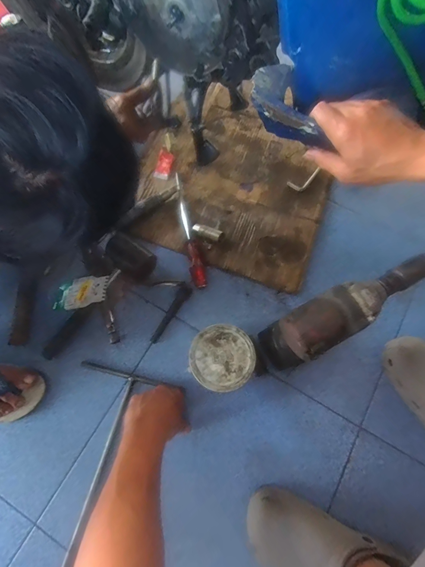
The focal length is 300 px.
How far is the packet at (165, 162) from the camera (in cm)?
69.0
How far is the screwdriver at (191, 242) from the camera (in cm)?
62.6
